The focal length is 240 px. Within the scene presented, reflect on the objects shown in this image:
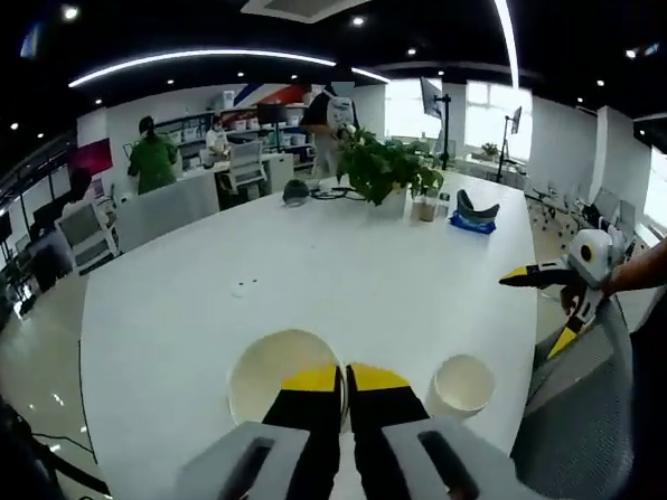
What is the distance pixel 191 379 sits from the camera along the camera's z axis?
29.7 centimetres

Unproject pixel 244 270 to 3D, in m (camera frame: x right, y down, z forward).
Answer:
(-0.230, 0.051, 0.582)

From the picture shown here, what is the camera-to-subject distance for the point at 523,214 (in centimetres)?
91.1

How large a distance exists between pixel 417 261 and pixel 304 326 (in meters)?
0.34

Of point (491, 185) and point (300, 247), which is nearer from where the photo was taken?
point (300, 247)

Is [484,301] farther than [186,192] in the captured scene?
No

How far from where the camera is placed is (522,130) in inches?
134.52

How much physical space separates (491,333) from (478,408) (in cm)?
24.5

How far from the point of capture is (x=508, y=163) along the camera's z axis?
2.57 metres

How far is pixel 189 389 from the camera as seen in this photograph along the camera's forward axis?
0.916ft

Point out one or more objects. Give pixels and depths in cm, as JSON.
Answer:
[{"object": "white table", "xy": [313, 276], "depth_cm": 55.0}]

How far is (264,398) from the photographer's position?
11.4 cm

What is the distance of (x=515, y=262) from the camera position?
0.55 metres

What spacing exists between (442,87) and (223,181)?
536.0 centimetres

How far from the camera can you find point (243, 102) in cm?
452.3

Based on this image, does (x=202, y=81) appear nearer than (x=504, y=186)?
No

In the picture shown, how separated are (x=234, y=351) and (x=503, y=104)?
6.09m

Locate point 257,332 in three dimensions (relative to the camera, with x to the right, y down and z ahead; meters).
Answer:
(-0.138, 0.150, 0.398)
